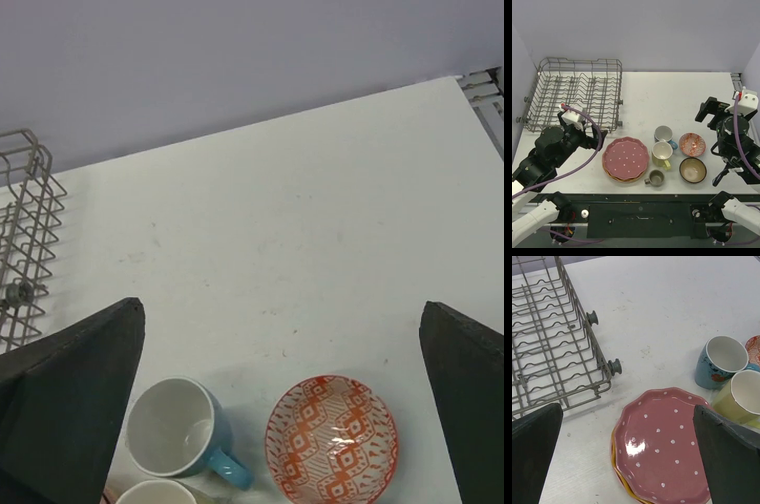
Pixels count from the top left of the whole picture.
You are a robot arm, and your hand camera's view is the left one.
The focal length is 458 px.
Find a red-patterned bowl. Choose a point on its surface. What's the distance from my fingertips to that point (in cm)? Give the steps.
Where the fingertips would meet: at (280, 307), depth ≈ 14.9 cm
Red-patterned bowl: at (332, 441), depth ≈ 44.3 cm
Ahead = object depth - fingertip depth = 44.3 - 14.9 = 29.4 cm
Right of the fingertips ≈ 4.5 cm
Down from the fingertips ≈ 16.7 cm
Total distance = sqrt(ahead^2 + right^2 + down^2) = sqrt(29.4^2 + 4.5^2 + 16.7^2) = 34.1 cm
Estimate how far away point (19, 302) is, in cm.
51.7
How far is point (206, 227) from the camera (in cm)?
62.5
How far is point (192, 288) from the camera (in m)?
0.58
